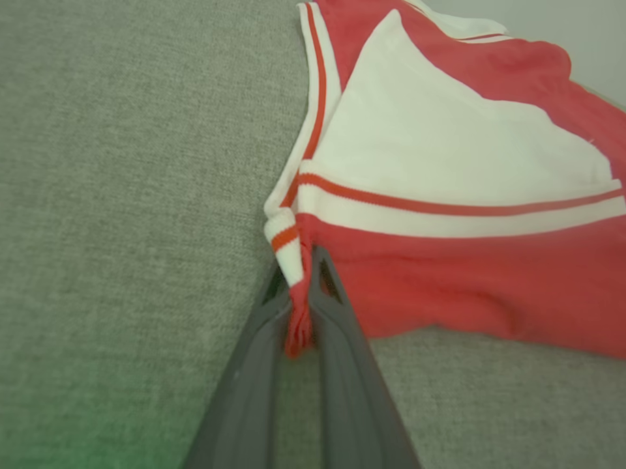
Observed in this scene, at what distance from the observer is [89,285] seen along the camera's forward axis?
0.265 feet

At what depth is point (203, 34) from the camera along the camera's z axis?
0.14m

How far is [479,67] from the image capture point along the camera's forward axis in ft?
0.68

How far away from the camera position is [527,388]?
0.11 m

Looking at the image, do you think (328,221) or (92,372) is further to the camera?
(328,221)

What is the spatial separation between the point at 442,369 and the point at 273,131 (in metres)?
0.11

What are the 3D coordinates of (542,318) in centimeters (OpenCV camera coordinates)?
(9.1, 3.4, 12.4)

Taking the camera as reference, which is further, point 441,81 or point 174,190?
point 441,81

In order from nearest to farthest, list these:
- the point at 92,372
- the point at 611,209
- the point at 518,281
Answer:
the point at 92,372, the point at 518,281, the point at 611,209

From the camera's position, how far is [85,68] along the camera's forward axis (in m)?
0.11

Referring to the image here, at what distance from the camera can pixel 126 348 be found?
0.08m

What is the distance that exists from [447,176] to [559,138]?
105 mm

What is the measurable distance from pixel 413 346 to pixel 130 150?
0.379 ft

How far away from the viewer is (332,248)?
0.358 feet

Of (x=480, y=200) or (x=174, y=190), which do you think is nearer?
(x=174, y=190)

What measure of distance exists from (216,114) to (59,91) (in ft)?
0.18

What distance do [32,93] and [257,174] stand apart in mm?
82

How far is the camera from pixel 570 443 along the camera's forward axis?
110mm

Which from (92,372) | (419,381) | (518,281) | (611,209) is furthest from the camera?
(611,209)

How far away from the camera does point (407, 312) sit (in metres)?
0.11

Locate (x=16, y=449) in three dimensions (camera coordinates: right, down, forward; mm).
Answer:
(-68, 49, 62)

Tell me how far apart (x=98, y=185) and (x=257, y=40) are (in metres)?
0.11

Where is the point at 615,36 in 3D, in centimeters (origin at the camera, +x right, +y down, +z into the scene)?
(44.9, -29.4, 46.2)
